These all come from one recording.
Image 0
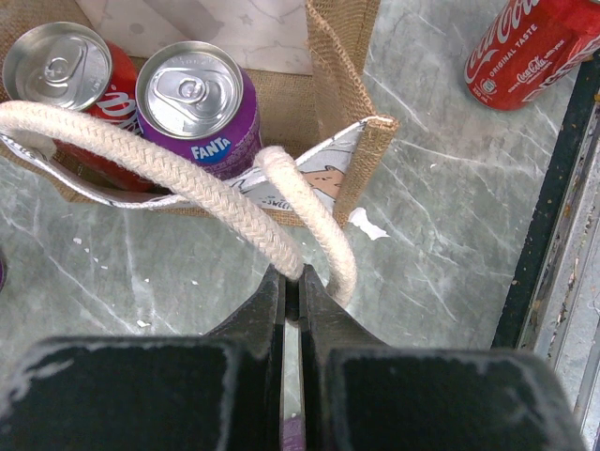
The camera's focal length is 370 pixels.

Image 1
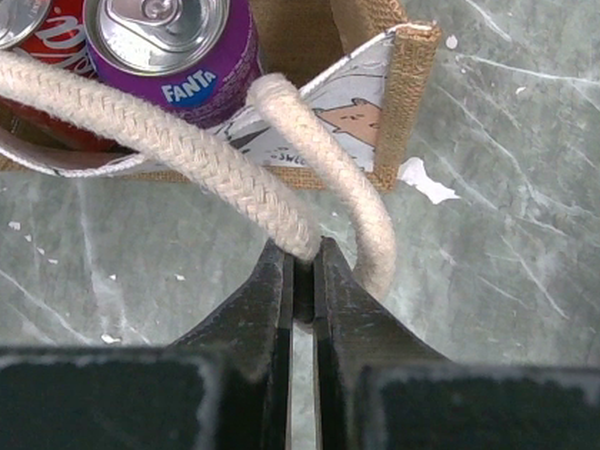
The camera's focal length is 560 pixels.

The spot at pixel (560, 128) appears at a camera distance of 12 in.
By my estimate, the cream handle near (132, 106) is 5 in from the camera.
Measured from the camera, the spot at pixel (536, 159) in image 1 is 12 in away.
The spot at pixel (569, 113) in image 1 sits 12 in from the camera.
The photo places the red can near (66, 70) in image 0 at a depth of 7 in.
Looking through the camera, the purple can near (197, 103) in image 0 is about 7 in away.
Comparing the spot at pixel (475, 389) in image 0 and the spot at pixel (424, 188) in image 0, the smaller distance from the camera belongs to the spot at pixel (475, 389) in image 0.
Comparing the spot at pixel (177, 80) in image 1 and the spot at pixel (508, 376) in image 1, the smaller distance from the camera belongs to the spot at pixel (508, 376) in image 1.
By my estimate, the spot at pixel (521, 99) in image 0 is 11 in from the camera.
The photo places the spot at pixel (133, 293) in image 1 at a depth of 12 in.
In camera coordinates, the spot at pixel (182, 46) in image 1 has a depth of 8 in.
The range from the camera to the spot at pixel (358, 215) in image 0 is 11 in.
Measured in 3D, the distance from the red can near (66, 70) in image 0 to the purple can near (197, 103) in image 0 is 3 in.
